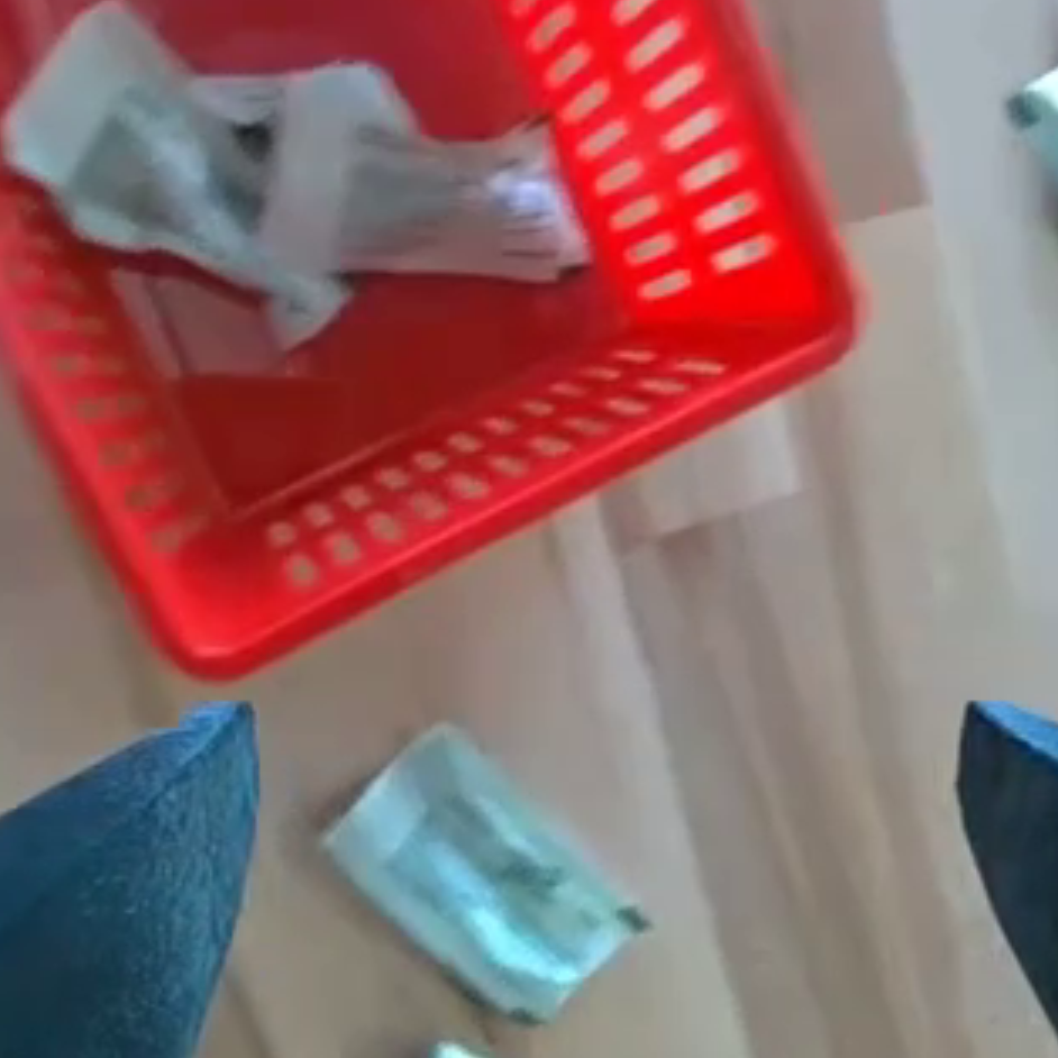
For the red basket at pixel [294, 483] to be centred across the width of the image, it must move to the right.
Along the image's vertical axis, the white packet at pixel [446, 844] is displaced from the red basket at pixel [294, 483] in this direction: down.
